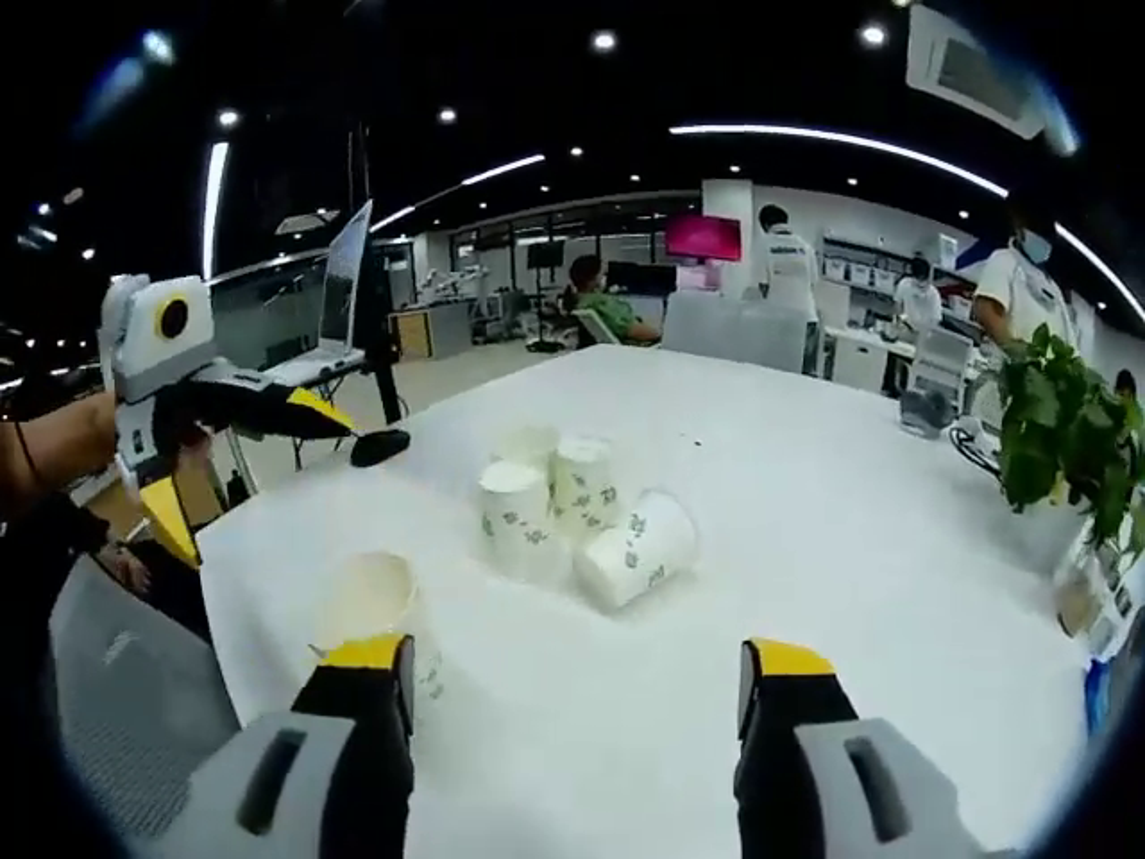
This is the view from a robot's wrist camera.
- the laptop depth (centimetres): 53.0
- true length of the white paper cup at pixel [526, 550] (centimetres): 10.4
- the white paper cup at pixel [526, 550]_width (centimetres): 5.7
